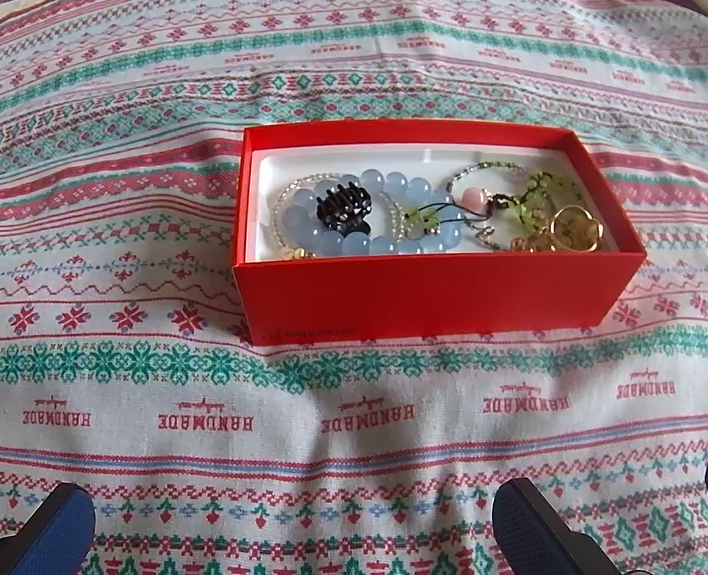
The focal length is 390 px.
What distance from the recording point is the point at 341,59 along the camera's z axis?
1.152 ft

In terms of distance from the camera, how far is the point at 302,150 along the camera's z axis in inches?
9.25

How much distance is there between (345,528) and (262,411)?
60mm

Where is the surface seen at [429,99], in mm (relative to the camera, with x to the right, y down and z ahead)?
(54, -131, 307)

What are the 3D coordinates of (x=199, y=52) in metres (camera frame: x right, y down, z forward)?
(-0.129, -0.214, 0.366)

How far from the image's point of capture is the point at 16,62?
0.365 meters

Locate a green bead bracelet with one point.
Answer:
[539, 192]

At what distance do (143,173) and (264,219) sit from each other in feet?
0.371

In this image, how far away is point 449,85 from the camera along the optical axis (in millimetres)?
327

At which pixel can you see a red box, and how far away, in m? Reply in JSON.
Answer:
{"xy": [436, 300], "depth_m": 0.198}

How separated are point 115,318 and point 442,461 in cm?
15.9

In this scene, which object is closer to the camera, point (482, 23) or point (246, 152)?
point (246, 152)

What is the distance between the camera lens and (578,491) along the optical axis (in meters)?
0.177

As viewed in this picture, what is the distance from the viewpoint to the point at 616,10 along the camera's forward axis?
410 mm

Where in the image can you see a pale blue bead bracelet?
[392, 244]

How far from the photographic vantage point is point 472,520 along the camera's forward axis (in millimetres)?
169

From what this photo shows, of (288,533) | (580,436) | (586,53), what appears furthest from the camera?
(586,53)

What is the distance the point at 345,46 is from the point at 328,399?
0.985 feet

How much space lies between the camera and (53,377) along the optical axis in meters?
0.179

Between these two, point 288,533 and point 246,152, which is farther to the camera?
point 246,152
